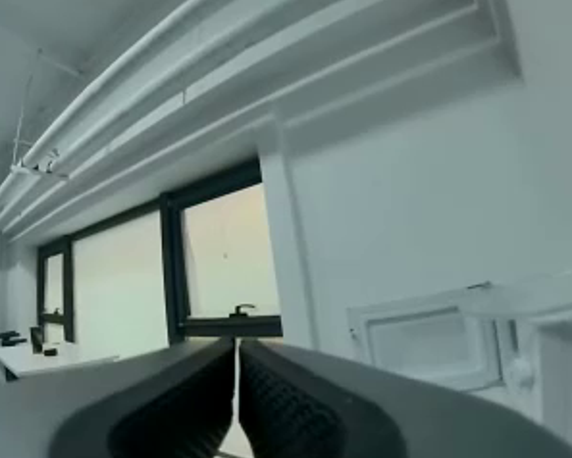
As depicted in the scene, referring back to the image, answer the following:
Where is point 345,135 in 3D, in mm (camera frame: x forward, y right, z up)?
(1079, 234, 352)

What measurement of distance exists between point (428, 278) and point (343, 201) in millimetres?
388

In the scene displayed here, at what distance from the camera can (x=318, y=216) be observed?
1.10 m

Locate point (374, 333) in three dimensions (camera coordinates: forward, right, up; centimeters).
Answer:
(73.5, 22.9, -26.8)

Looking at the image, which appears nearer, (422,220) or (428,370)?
(428,370)

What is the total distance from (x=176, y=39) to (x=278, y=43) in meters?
0.42

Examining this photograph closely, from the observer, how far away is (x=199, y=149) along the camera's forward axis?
138.1cm

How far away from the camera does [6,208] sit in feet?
6.97

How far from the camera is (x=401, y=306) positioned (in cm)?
70.3

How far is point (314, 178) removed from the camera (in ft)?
3.69

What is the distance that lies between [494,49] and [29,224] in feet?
13.67

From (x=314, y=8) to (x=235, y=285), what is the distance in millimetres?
1361

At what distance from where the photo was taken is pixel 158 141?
5.148 feet

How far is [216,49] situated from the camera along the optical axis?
982 mm

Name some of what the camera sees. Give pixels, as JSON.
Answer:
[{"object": "plate", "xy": [565, 285]}]

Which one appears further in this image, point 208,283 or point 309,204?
point 208,283

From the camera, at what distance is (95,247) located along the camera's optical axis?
91.68 inches

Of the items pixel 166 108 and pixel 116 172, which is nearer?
pixel 166 108
